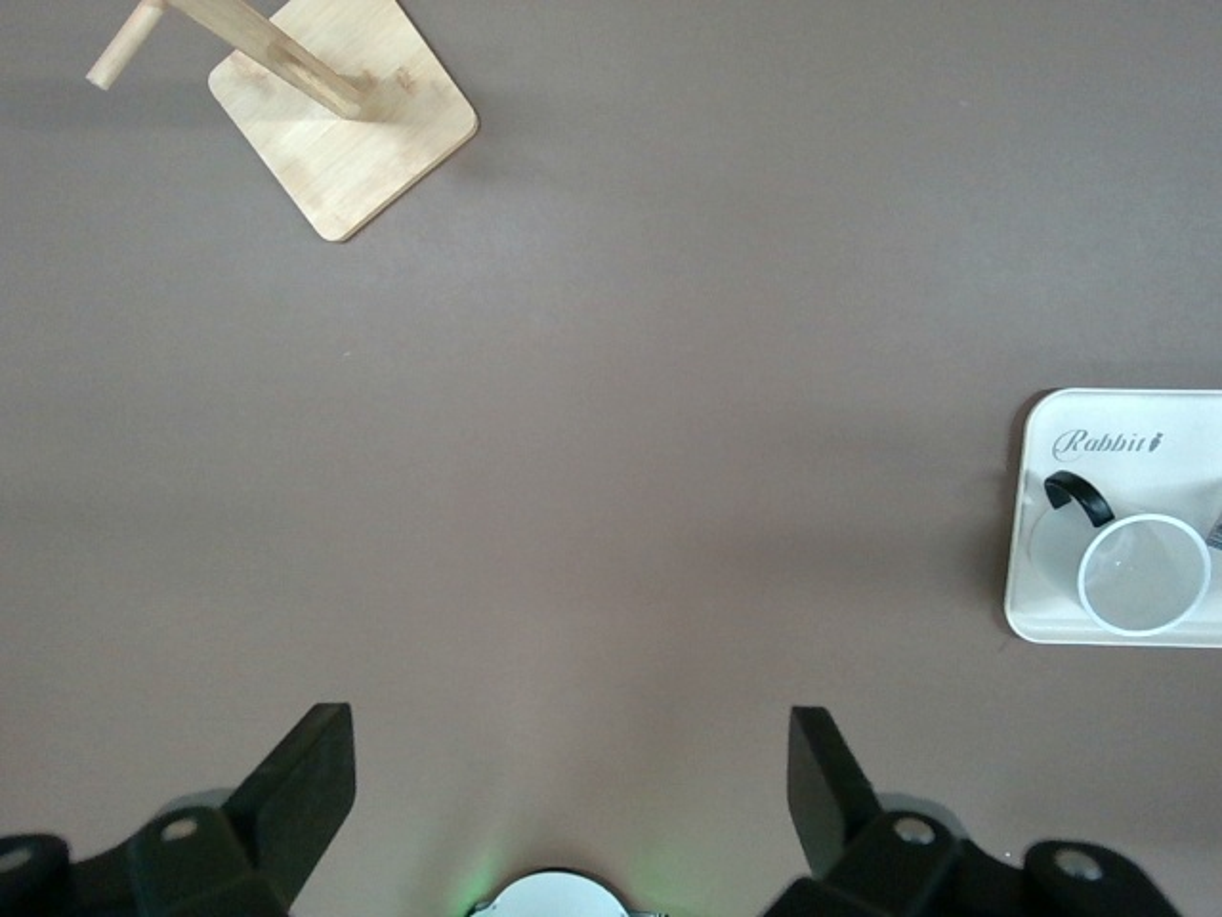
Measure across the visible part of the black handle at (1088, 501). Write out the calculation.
Physical size ≈ 5.9 cm
Edge pixels: (1044, 481), (1112, 512)
Apparent size = √((1112 − 1044)² + (512 − 481)²) = 75 px
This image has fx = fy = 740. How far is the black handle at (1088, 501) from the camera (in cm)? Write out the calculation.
Distance from the camera = focal length × physical size ÷ apparent size = 740 × 5.9 ÷ 75 = 58.2 cm
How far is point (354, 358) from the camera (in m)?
0.629
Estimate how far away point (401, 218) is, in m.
0.606
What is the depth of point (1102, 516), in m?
0.545
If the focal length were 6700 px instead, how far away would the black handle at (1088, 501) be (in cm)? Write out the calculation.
Distance from the camera = focal length × physical size ÷ apparent size = 6700 × 5.9 ÷ 75 = 527.1 cm
